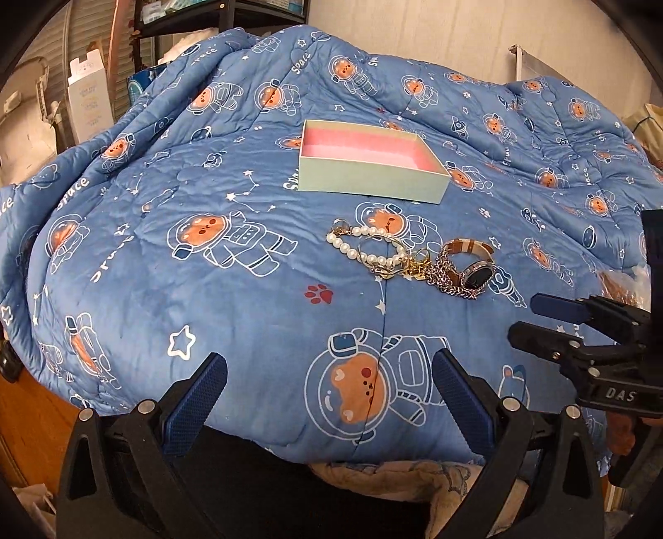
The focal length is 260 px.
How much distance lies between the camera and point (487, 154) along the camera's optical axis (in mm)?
524

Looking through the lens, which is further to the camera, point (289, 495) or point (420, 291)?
point (420, 291)

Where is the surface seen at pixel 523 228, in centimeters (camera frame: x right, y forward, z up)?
(31.8, 32.5, 8.4)

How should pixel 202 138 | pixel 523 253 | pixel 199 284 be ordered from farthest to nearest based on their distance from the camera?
pixel 202 138, pixel 523 253, pixel 199 284

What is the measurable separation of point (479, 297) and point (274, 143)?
0.394 m

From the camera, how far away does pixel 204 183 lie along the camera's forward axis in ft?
0.971

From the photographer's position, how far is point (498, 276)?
240 mm

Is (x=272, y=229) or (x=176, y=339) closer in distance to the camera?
(x=176, y=339)

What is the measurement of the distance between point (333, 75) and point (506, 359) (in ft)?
2.061

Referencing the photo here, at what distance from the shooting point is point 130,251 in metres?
0.203

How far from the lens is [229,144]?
37.7 cm

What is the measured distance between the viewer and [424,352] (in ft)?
0.569

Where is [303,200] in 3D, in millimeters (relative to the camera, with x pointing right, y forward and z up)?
(-32, 287, 92)

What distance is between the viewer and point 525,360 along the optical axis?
0.572 ft

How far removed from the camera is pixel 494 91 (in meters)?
0.489

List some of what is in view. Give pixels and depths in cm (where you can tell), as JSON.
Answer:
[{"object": "silver chain", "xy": [443, 277]}, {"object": "watch", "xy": [475, 273], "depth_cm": 21.7}, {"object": "blue astronaut-bear quilt", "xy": [248, 314], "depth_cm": 17.7}, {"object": "pearl bracelet", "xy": [365, 248]}, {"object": "white carton", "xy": [89, 99]}, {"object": "open pale green box", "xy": [373, 178], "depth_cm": 29.3}]

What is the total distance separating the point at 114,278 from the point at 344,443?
0.796ft

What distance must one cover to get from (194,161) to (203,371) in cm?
37.7
